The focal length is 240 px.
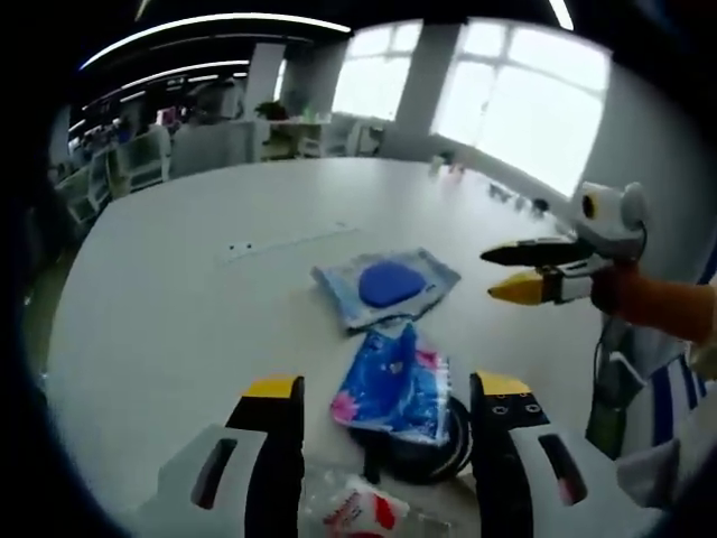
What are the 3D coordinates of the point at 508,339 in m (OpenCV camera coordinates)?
(0.206, 0.101, 0.335)

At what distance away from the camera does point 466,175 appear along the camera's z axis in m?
1.407

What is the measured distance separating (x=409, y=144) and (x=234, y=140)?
7.663ft

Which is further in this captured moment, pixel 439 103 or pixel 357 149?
pixel 357 149

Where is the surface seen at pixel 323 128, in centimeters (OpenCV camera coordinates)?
(-68.9, -179.3, 242.8)

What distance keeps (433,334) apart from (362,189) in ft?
1.723

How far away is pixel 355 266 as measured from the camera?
1.209ft

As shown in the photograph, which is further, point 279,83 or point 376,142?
point 279,83

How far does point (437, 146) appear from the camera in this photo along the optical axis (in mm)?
2404

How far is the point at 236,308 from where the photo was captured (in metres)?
0.269

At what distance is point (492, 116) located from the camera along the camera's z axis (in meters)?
1.804

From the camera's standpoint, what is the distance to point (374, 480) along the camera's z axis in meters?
0.152

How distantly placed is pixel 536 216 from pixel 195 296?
147.0 centimetres

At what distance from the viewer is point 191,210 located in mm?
424

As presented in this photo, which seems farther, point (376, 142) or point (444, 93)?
point (376, 142)

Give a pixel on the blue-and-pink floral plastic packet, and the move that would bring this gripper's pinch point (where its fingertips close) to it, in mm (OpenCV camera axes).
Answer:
(392, 381), offset (15, 57, 103)

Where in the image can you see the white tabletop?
(157,303)

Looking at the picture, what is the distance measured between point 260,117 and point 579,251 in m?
3.611

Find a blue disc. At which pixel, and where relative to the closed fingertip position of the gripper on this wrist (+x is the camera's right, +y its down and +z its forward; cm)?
(387, 287), offset (1.3, -3.4, 22.4)

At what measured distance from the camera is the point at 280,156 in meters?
3.559
